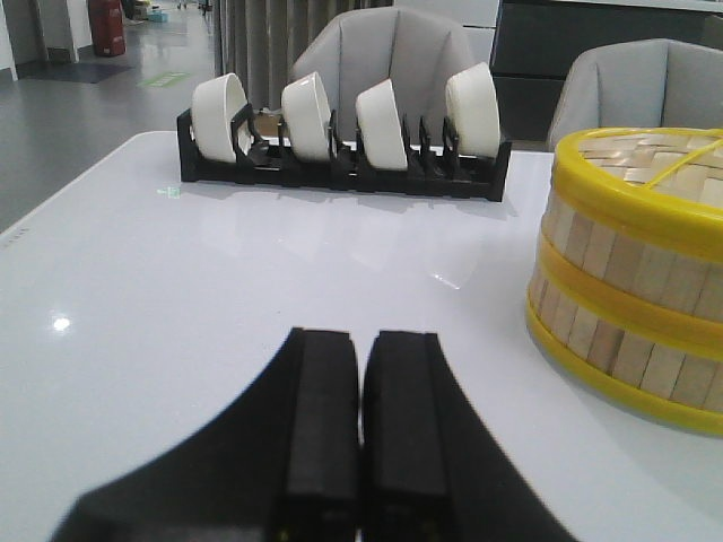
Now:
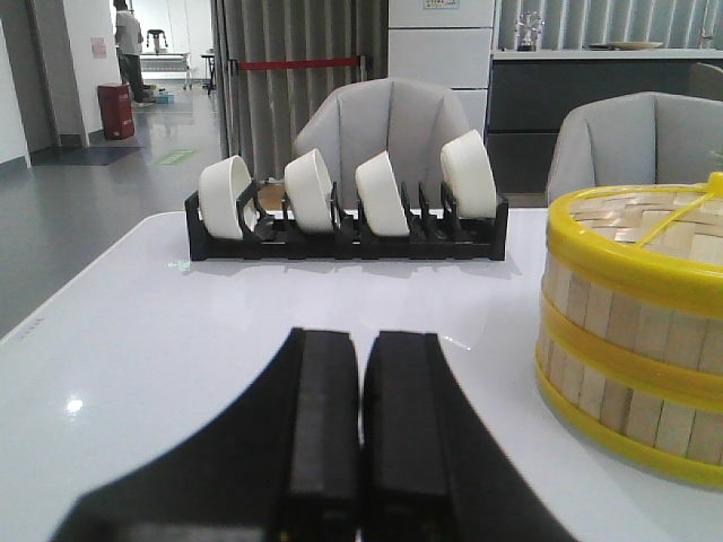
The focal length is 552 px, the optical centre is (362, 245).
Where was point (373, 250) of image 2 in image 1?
[369, 182]
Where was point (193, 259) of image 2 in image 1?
[184, 179]
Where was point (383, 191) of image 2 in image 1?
[384, 121]
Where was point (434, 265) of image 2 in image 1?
[430, 202]
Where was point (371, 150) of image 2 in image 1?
[372, 80]
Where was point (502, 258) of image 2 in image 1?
[499, 198]
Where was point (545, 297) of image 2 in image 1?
[543, 237]
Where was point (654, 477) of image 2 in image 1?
[636, 417]
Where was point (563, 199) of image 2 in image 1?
[572, 137]
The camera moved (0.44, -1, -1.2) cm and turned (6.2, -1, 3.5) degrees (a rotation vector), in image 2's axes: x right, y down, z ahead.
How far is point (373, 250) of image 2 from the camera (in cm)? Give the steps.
Match in image 1: (369, 182)
Lens distortion: small
Without the rotation = (369, 182) rotated by (-6.2, 1, -3.5) degrees = (377, 241)
Shift in y = 241 − 250 = -9 px, too small to triangulate
Depth by eye ≈ 71.0 cm
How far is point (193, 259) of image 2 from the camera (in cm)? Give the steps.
Match in image 1: (184, 179)
Lens distortion: small
Without the rotation = (184, 179) rotated by (-6.2, 1, -3.5) degrees = (194, 250)
Shift in y = 250 − 259 = -9 px, too small to triangulate
Depth by eye ≈ 71.2 cm
